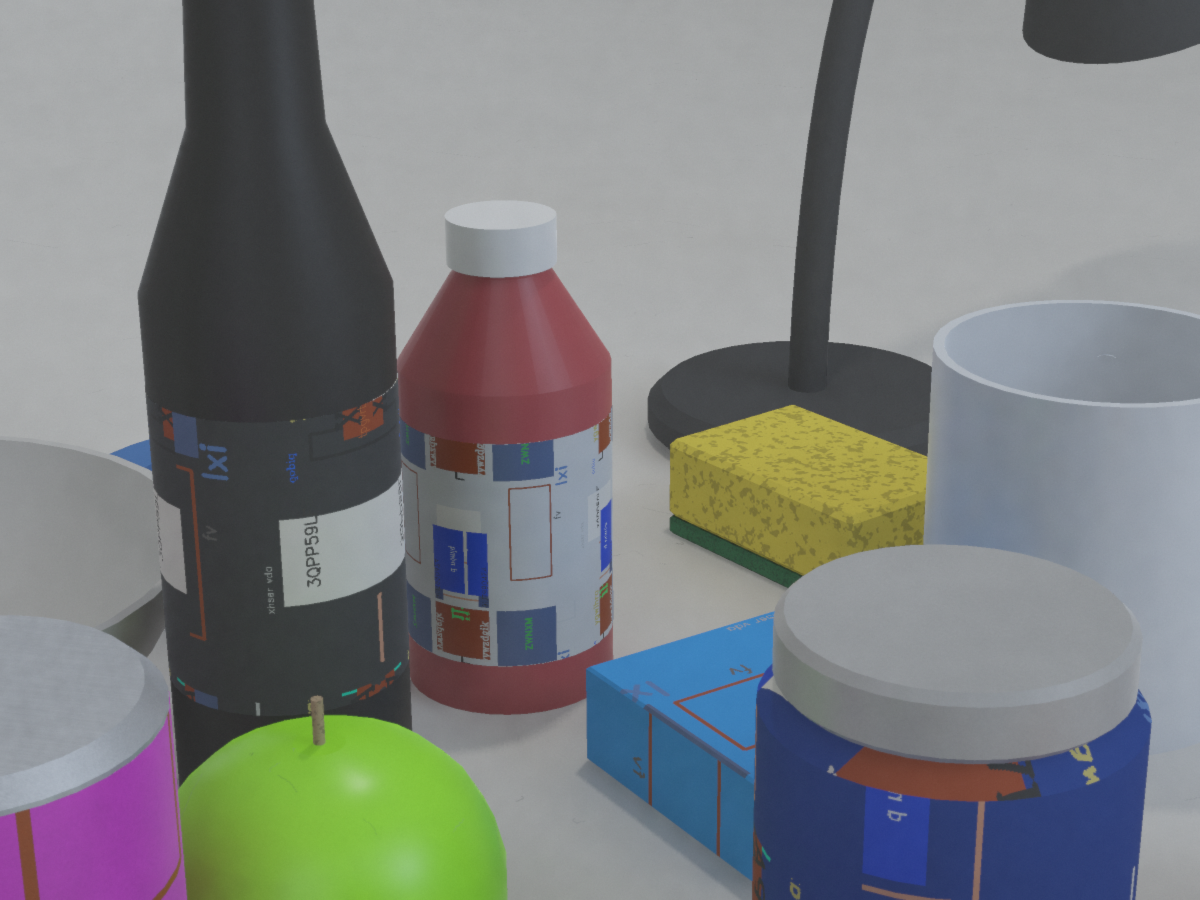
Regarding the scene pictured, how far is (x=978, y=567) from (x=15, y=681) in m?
0.197

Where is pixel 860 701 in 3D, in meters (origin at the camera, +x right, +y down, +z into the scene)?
(0.049, 0.047, 0.422)

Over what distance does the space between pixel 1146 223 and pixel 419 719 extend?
597mm

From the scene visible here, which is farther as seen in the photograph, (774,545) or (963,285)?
(963,285)

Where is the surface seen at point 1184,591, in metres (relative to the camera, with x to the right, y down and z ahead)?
(0.152, 0.037, 0.582)

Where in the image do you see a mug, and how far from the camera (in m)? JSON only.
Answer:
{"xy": [1082, 465], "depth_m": 0.568}

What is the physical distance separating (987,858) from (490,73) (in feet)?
3.518

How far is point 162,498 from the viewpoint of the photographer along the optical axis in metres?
0.531

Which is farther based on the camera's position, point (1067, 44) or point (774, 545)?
point (1067, 44)

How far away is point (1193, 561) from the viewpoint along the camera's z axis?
1.900 feet

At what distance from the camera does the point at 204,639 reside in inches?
21.02

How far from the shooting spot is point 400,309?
969 mm

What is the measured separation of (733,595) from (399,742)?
0.243 m

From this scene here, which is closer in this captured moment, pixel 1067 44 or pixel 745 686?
pixel 745 686

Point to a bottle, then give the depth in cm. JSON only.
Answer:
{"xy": [506, 473], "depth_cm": 59.5}

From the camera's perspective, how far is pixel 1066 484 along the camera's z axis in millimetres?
571

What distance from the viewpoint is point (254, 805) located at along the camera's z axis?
446mm

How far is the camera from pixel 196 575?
0.529m

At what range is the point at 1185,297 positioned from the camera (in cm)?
97.7
